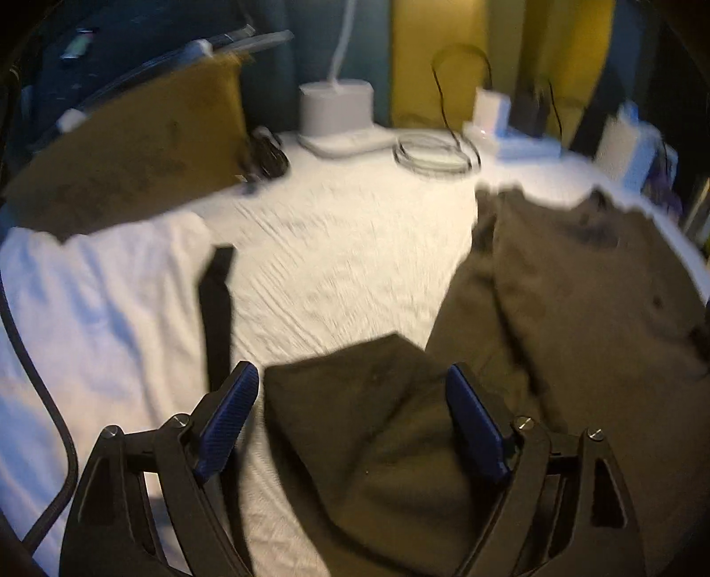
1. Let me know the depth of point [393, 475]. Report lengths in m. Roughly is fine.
0.09 metres
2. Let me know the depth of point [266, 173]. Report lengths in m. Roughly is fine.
0.24 metres
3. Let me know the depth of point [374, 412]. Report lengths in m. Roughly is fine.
0.10 metres
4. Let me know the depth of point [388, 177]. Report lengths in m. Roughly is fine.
0.24 metres
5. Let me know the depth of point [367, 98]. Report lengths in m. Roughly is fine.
0.27 metres
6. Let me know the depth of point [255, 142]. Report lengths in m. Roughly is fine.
0.23 metres
